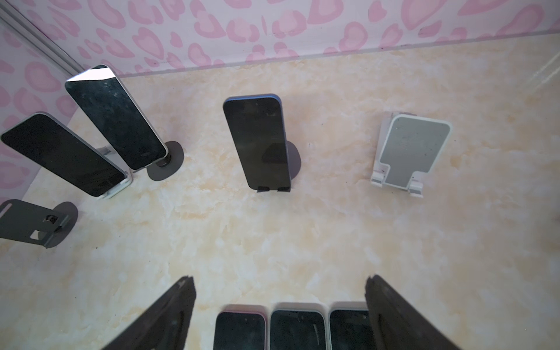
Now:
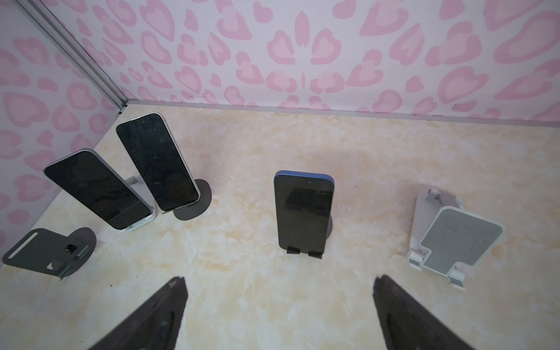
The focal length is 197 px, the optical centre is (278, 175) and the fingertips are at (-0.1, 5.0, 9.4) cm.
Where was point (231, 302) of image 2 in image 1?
[208, 244]
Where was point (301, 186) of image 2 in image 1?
[250, 111]
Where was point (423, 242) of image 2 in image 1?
[382, 159]
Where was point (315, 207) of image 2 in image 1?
[270, 134]
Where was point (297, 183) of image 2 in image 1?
[246, 109]
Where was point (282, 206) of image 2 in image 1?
[239, 140]
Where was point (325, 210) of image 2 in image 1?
[278, 135]
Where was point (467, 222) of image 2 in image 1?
[418, 127]
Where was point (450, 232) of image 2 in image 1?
[404, 142]
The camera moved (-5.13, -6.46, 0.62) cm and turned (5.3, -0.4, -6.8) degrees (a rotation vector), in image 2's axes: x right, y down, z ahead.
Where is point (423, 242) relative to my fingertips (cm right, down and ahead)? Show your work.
In image 1: (382, 159)
Lens distortion: small, but non-square pixels can throw off triangulation
Depth by eye ~ 26.7 cm
Right of the camera ~ 19.8 cm
Down from the camera ~ 8.5 cm
From the fingertips = (right, down, depth) - fingertips = (19.8, 8.5, 26.7) - (-0.1, 5.0, 9.4) = (19.9, 3.5, 17.3) cm
Would closing now pinch that exact spot? no
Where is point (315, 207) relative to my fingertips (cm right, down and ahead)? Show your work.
In image 1: (270, 134)
Lens distortion: small, but non-square pixels can throw off triangulation
Depth by eye ~ 24.6 cm
Right of the camera ~ 4.7 cm
Down from the camera ~ 3.8 cm
From the fingertips = (right, down, depth) - fingertips = (4.7, 3.8, 24.6) - (-0.1, 5.0, 9.4) = (4.8, -1.2, 15.2) cm
Would closing now pinch that exact spot? no
